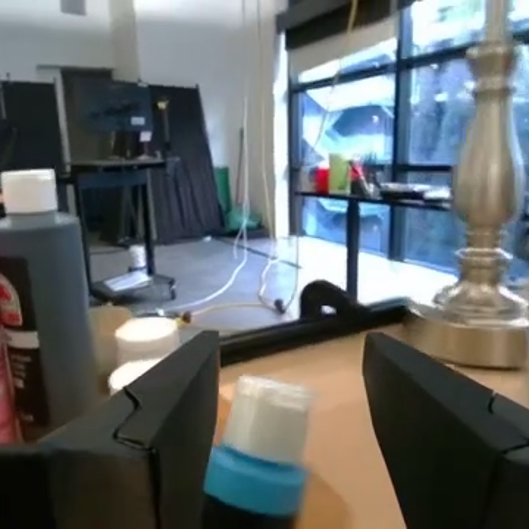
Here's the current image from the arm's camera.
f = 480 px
1. The gripper should point straight at the white-capped blue bottle at 257,443. How far must it move in each in-plane direction? Use a full sentence.
For a straight-on approach to the white-capped blue bottle at 257,443, shift the end effector 0.7 centimeters left and 4.2 centimeters down.
2. Tell me the distance from the camera to the white-capped blue bottle at 257,443. Use a full sentence.
The white-capped blue bottle at 257,443 sits 14.2 centimeters from the camera.
